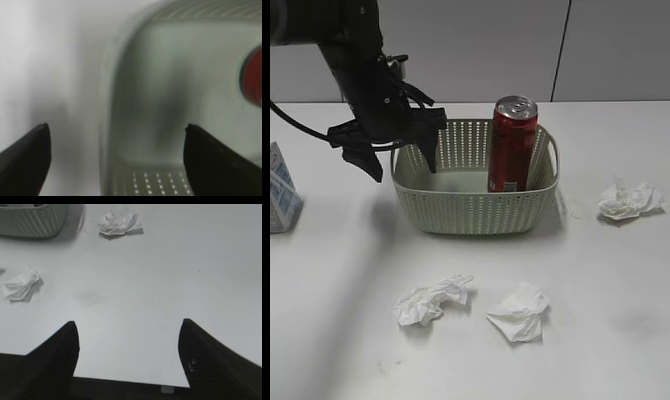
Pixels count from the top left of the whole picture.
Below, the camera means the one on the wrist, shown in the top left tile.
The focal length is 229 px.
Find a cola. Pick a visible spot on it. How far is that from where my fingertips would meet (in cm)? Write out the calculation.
Where the fingertips would meet: at (117, 143), depth ≈ 12.0 cm
Cola: at (255, 76), depth ≈ 17.6 cm
Forward = object depth - fingertip depth = 17.6 - 12.0 = 5.6 cm
Right of the fingertips ≈ 10.6 cm
Down from the fingertips ≈ -3.7 cm
Distance = √(forward² + right² + down²) = √(5.6² + 10.6² + (-3.7)²) = 12.5 cm
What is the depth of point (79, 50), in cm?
16.1
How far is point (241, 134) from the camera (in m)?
0.199
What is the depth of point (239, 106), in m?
0.191
